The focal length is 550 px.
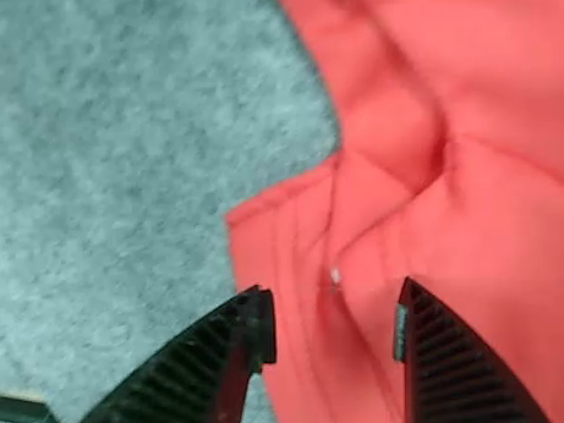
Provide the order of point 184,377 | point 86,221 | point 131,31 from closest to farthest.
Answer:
point 184,377
point 131,31
point 86,221

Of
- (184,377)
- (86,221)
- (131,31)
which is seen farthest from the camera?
(86,221)

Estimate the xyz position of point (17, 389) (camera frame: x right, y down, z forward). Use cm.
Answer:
(-8.1, 5.5, 17.4)

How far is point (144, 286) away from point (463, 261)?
0.277 feet

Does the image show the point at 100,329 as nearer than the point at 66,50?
No

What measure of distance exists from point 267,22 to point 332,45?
0.048 feet

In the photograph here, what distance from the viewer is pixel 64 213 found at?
0.145 m

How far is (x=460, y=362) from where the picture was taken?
10.0 centimetres

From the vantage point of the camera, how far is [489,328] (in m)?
0.140

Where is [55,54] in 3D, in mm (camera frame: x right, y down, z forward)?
(-50, -35, 128)

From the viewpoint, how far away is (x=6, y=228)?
5.84 inches

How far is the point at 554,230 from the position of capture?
12.9 cm

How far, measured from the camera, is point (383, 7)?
11.6 centimetres

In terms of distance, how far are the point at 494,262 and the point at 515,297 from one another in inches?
0.47

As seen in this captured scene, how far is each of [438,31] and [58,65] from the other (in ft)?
0.276

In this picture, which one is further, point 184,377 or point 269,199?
point 269,199

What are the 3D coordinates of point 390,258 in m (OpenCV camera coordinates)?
(0.027, 0.012, 0.135)

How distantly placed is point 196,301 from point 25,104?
0.065 metres

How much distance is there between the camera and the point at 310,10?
118 millimetres

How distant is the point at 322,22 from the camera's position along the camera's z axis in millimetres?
119

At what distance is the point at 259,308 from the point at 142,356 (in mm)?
59

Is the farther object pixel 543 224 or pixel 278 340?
pixel 278 340

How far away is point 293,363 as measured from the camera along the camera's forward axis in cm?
16.0
